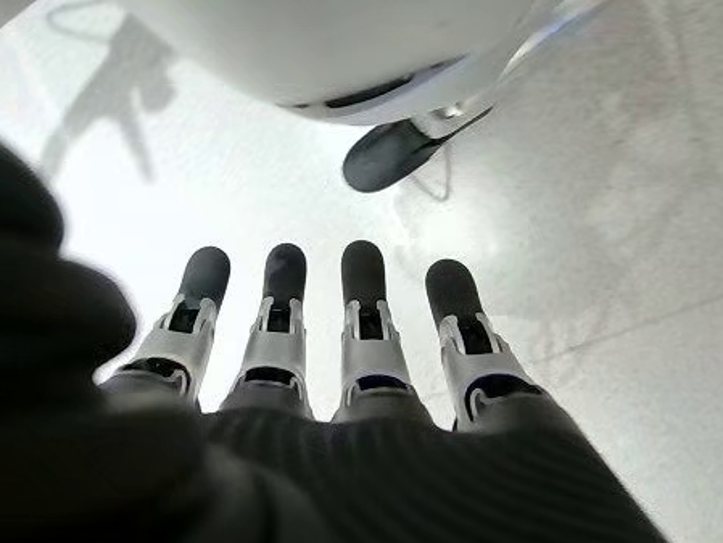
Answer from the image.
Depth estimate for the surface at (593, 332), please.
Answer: 60 cm
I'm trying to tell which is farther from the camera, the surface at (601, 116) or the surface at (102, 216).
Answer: the surface at (102, 216)
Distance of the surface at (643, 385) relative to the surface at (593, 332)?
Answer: 8 cm
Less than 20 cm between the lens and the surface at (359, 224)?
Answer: nope
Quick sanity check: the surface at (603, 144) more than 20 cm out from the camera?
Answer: yep
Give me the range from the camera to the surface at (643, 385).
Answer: 61 cm
